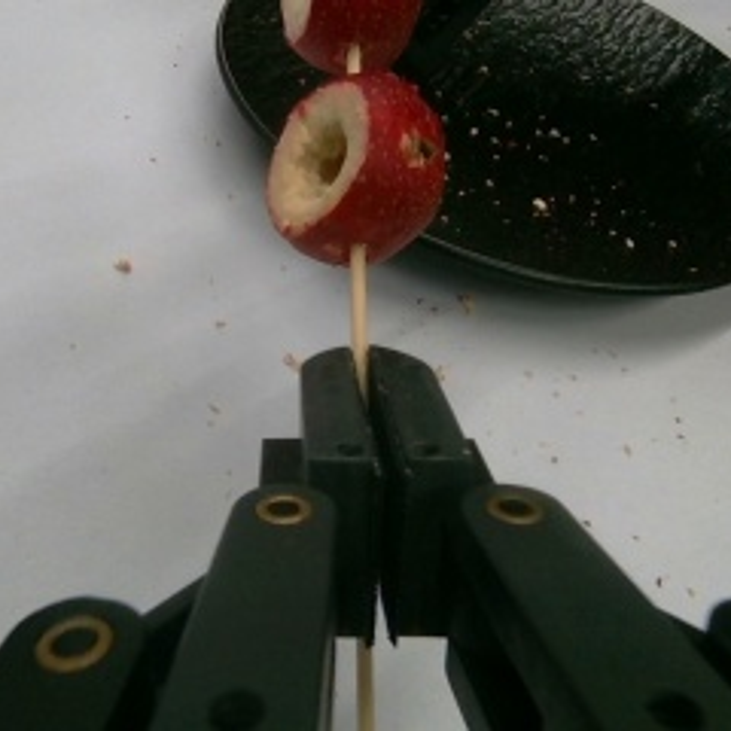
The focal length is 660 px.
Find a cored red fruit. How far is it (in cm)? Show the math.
Location: (357, 165)
Endpoints: (356, 77), (356, 242)
Apparent size = 242 - 77 = 165 px
Actual size ≈ 2.2 cm
Distance = focal length * actual size / apparent size = 660 * 2.2 / 165 = 8.8 cm
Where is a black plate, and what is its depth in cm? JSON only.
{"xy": [632, 190], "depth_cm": 22.2}
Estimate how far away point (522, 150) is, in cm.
22.9
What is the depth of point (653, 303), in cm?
20.5
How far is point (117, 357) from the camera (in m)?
0.164
